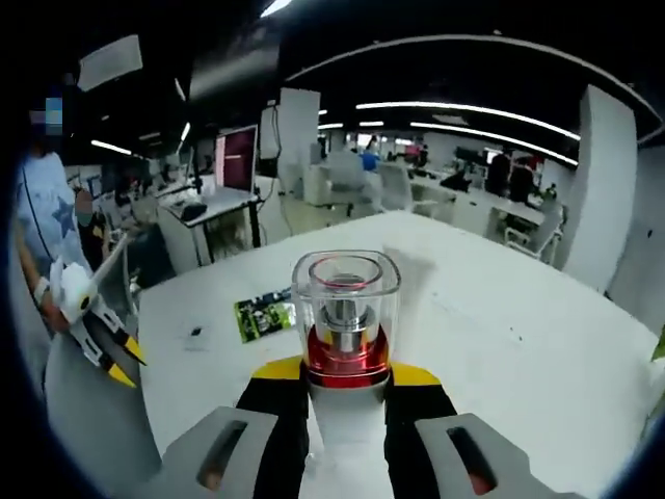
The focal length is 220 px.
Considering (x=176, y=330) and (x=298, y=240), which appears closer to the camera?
(x=176, y=330)

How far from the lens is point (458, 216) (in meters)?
2.033

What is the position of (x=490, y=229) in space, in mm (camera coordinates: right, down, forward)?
(1509, -330, 1928)

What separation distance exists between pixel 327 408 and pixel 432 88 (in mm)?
4723

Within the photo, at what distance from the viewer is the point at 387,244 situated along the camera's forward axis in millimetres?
703

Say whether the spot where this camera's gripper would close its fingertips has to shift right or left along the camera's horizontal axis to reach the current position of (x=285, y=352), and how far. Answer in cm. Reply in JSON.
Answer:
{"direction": "left", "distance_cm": 10.8}

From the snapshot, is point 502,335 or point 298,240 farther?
point 298,240

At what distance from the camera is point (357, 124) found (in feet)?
15.129

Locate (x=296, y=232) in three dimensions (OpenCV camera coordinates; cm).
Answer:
(-61.1, -35.1, 265.6)

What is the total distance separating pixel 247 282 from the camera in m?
0.479

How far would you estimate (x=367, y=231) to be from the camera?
2.623 ft

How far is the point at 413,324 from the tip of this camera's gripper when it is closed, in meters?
0.289

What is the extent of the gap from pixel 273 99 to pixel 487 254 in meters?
0.852

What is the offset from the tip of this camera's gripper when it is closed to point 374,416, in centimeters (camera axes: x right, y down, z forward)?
(0.3, 2.1, -4.0)

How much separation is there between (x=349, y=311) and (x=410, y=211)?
1861 mm

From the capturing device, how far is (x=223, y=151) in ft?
2.278

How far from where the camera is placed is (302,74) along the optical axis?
2.916 metres

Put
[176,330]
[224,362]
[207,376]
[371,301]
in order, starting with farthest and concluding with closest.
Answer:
[176,330]
[224,362]
[207,376]
[371,301]

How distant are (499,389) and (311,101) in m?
5.231

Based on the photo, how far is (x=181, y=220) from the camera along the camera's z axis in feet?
1.688

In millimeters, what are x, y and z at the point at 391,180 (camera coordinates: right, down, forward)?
(408, -732, 1883)

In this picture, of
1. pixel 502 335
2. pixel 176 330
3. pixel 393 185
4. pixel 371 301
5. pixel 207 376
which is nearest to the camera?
pixel 371 301

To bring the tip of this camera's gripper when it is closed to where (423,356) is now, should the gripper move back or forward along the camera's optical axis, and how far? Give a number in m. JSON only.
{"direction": "forward", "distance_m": 0.193}

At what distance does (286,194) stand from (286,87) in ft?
7.985

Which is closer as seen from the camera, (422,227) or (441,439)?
(441,439)

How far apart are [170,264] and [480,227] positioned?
290.5 centimetres

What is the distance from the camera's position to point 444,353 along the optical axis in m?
0.321
